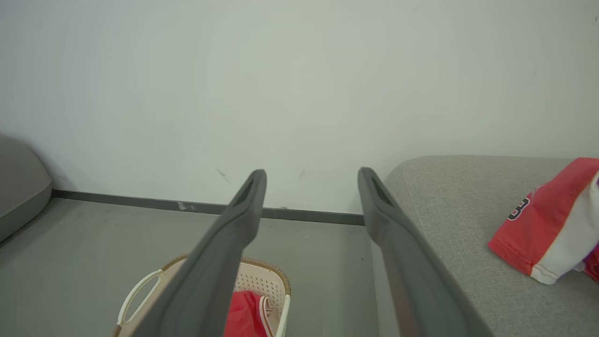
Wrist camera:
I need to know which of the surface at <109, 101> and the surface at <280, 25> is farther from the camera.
the surface at <109, 101>

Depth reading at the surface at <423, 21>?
approx. 42.0cm

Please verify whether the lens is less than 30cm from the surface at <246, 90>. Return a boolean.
false

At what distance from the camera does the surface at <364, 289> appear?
approx. 58.1cm

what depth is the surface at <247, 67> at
approx. 53.4cm

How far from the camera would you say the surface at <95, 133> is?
approx. 73.9cm

